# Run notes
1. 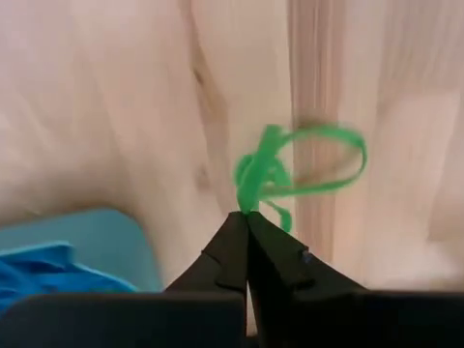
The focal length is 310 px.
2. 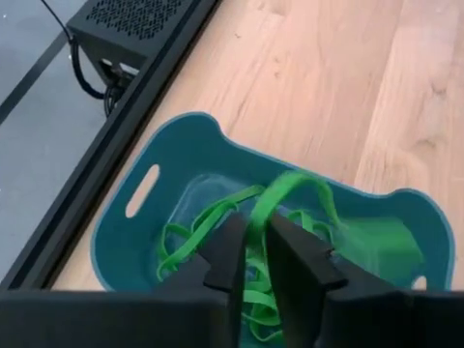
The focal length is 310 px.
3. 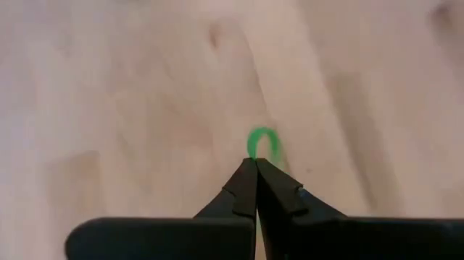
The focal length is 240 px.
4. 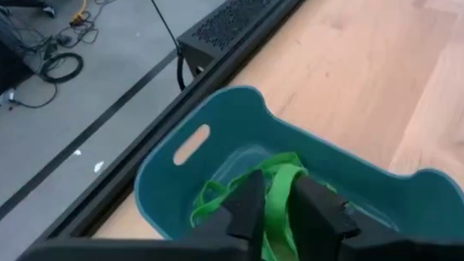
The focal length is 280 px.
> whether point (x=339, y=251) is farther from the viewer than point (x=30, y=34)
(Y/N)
N
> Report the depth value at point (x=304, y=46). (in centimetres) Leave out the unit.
27.9
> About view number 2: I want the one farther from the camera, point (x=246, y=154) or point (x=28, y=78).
point (x=28, y=78)
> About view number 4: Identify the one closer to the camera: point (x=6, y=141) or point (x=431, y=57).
point (x=431, y=57)
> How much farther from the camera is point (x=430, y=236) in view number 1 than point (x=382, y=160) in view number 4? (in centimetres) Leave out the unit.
3.4
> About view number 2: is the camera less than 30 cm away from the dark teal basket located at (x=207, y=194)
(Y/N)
Y
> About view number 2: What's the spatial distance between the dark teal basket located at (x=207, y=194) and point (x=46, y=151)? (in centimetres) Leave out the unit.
124.7
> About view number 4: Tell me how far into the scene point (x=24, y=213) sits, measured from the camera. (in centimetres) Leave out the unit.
126.3
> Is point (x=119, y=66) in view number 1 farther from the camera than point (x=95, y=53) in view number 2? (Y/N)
N
